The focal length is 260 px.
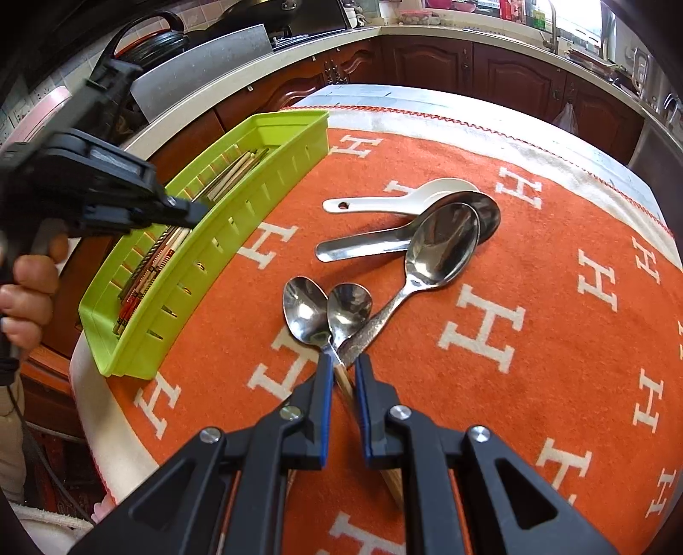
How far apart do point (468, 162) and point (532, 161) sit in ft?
0.29

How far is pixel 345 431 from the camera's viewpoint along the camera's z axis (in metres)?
0.12

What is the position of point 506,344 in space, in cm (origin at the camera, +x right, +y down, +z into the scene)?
(9.5, 2.9, 12.9)

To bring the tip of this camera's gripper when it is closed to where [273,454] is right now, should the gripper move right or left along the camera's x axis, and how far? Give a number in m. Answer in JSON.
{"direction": "left", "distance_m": 0.020}

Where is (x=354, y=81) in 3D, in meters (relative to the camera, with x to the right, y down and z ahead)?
(0.036, -0.686, 0.633)

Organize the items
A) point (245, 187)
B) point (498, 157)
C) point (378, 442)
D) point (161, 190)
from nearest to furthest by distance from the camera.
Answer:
point (378, 442) < point (161, 190) < point (245, 187) < point (498, 157)

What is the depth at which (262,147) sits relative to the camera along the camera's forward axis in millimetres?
285

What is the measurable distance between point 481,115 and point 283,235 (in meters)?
0.33

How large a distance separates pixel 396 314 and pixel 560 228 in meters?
0.17

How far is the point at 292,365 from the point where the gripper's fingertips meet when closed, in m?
0.04

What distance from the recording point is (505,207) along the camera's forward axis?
17.6 cm

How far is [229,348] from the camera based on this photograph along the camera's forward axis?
159 millimetres

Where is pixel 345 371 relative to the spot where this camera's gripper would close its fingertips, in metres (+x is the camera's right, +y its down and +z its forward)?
(0.001, 0.004, 0.007)

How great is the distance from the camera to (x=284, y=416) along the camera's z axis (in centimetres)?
7.6

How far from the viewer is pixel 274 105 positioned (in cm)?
44.9

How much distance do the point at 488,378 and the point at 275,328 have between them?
131 millimetres

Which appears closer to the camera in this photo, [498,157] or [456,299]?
[456,299]

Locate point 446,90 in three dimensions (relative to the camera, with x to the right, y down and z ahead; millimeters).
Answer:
(404, -798, 727)

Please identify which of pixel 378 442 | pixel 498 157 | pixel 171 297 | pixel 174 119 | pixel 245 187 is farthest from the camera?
pixel 174 119

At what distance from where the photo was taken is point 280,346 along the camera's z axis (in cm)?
15.4

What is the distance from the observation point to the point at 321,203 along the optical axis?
210 mm

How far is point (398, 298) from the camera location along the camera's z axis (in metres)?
0.15

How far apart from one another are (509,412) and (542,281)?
92mm

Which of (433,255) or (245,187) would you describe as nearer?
(433,255)

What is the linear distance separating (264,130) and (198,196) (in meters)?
0.12

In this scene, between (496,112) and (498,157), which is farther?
(496,112)

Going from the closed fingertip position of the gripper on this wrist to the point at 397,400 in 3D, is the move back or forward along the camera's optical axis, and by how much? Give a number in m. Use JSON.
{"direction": "back", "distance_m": 0.040}
